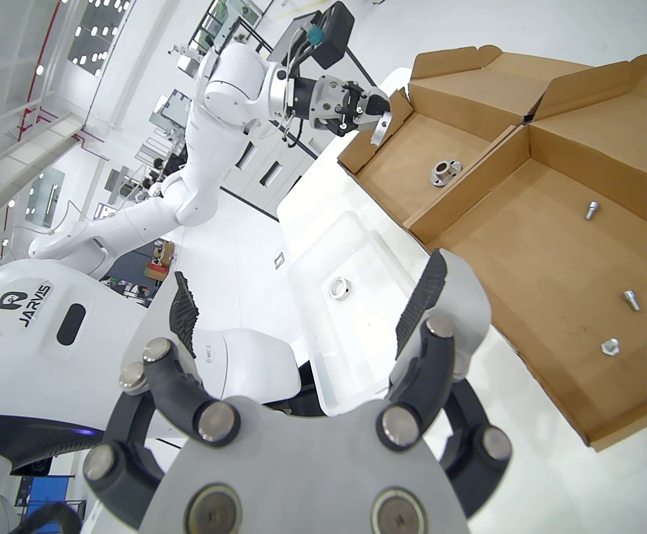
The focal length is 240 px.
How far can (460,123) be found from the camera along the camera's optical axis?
1.449 ft

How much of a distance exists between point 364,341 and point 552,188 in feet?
1.224

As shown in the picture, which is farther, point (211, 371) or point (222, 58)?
point (211, 371)

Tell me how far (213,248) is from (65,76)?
482.9 centimetres

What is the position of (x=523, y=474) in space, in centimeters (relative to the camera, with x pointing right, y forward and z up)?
(23.7, 23.1, -23.4)

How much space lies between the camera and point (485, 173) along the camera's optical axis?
347 mm

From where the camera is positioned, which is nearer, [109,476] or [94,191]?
[109,476]

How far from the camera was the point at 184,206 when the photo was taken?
48.9cm

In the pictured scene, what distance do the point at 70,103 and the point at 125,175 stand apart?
180.0 centimetres

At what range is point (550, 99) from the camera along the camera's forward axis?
280mm

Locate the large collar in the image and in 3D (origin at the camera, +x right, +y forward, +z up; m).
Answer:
(381, 128), at (0.110, 0.358, 0.199)

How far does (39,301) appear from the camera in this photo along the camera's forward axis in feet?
1.047

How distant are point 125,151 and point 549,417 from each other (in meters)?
7.176

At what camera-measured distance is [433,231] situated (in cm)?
40.1

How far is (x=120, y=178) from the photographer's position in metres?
5.173

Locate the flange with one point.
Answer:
[445,172]

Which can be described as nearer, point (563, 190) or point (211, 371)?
point (563, 190)

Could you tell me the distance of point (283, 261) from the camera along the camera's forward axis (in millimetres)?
2128

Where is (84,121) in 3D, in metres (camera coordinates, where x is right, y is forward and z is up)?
(-4.715, 4.861, 2.941)
